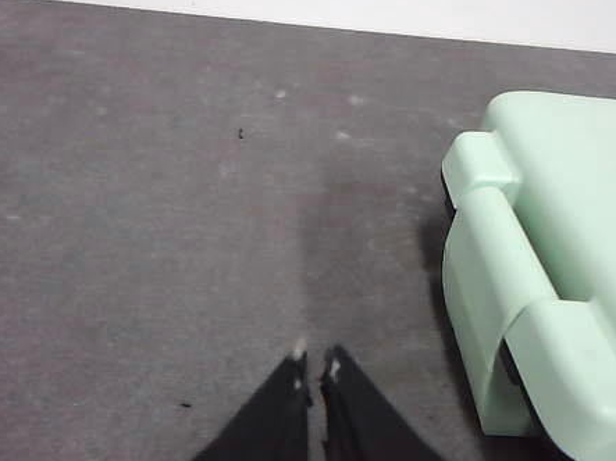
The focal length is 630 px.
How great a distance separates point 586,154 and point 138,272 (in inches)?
8.58

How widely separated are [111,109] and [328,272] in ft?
0.759

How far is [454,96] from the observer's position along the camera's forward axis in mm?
556

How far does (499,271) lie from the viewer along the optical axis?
235mm

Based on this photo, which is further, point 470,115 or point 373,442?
point 470,115

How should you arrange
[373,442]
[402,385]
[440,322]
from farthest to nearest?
[440,322] > [402,385] > [373,442]

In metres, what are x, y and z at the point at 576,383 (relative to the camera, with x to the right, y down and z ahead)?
(0.077, 0.044, 0.182)

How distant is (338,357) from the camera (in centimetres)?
12.0

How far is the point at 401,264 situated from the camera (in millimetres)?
345

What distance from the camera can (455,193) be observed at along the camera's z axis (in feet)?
0.952

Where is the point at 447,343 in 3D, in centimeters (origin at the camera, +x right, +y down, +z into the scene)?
(6.6, 5.3, 29.8)

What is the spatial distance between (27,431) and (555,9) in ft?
2.184

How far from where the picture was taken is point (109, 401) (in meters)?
0.252

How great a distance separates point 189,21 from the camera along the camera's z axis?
65.6cm

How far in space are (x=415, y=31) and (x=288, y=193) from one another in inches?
15.17

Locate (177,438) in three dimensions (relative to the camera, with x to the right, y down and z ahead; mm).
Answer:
(-49, 78, 241)

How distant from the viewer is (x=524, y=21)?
695mm

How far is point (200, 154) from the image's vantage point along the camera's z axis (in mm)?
421

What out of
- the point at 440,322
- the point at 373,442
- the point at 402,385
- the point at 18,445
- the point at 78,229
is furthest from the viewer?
the point at 78,229

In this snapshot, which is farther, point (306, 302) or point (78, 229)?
point (78, 229)

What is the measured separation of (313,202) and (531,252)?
6.72 inches

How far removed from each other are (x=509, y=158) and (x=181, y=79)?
0.323 metres
